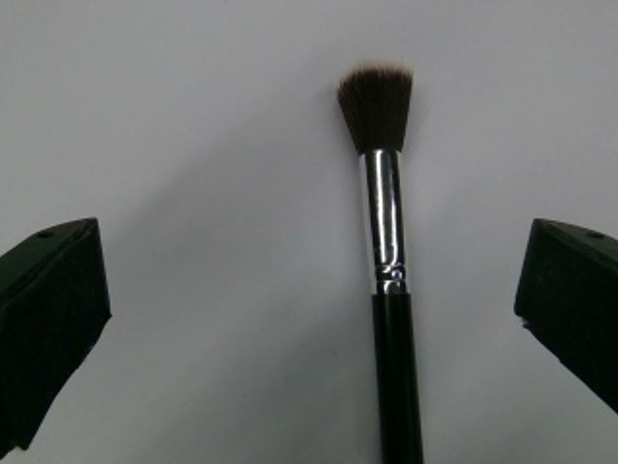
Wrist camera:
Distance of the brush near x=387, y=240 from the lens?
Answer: The depth is 13.5 cm.
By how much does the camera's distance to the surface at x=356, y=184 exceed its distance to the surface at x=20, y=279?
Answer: 8.6 cm, approximately.
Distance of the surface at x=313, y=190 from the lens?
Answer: Approximately 15.0 cm.
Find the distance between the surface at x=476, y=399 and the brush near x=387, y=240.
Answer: Approximately 5.7 cm.
